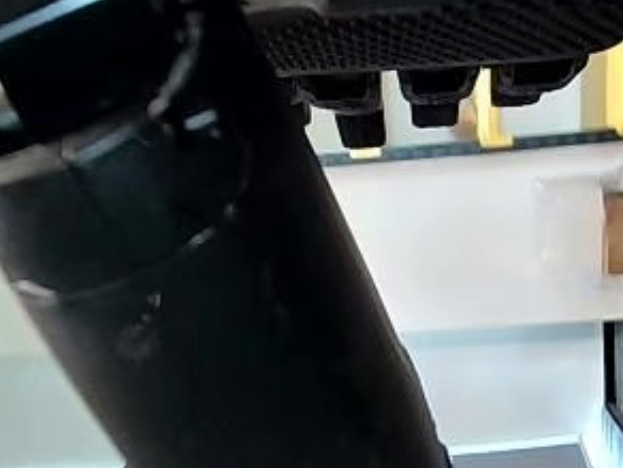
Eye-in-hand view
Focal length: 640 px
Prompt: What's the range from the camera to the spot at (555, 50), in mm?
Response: 80 mm

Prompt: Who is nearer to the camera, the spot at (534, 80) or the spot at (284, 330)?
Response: the spot at (284, 330)

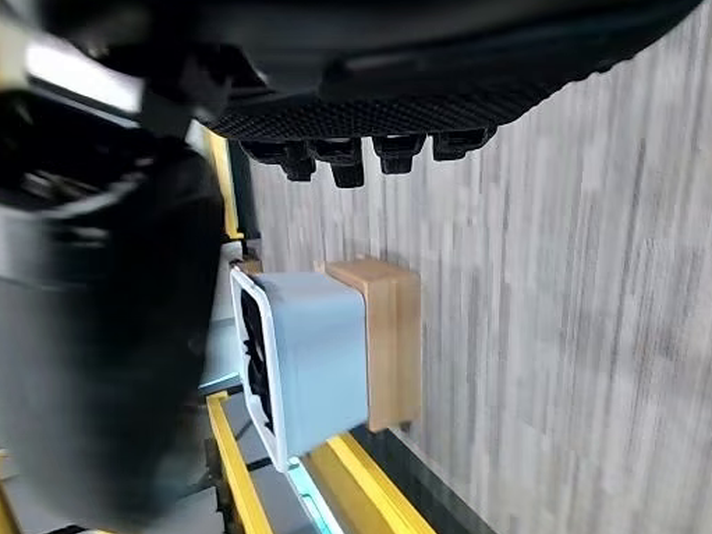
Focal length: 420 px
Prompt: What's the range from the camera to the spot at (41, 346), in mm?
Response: 77 mm

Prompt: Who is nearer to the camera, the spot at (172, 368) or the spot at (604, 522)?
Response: the spot at (172, 368)

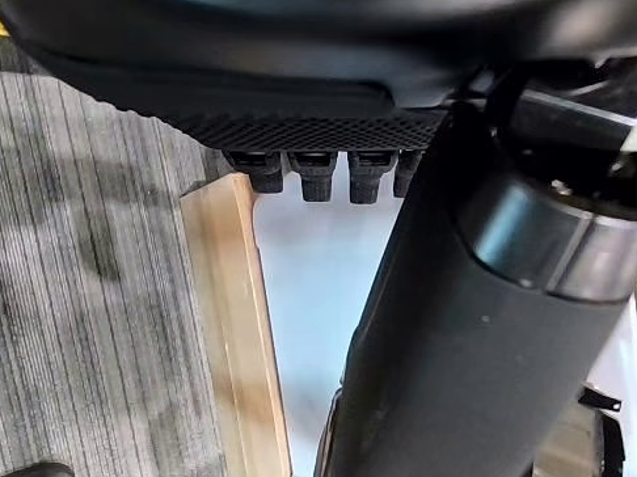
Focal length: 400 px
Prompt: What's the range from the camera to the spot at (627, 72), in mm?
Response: 48 mm

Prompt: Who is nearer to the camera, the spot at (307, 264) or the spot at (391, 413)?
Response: the spot at (391, 413)

